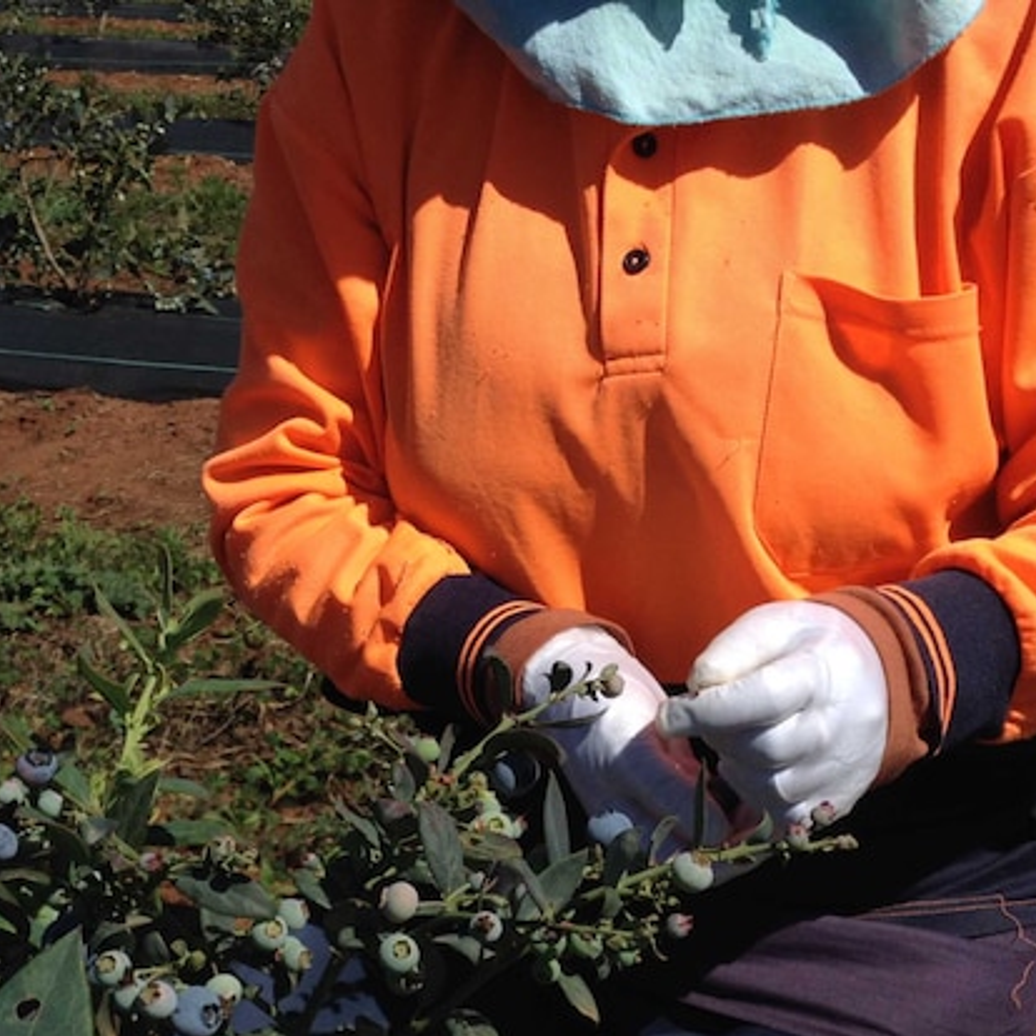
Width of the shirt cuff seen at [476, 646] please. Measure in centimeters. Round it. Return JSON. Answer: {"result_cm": 11}
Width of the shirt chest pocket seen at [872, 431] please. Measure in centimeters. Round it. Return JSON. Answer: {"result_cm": 13}
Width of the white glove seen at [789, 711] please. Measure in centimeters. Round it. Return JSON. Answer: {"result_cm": 11}
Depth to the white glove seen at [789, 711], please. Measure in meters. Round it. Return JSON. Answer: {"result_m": 1.64}
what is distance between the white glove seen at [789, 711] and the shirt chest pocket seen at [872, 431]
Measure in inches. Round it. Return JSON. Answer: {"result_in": 8}
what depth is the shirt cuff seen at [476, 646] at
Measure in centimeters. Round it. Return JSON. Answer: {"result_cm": 178}
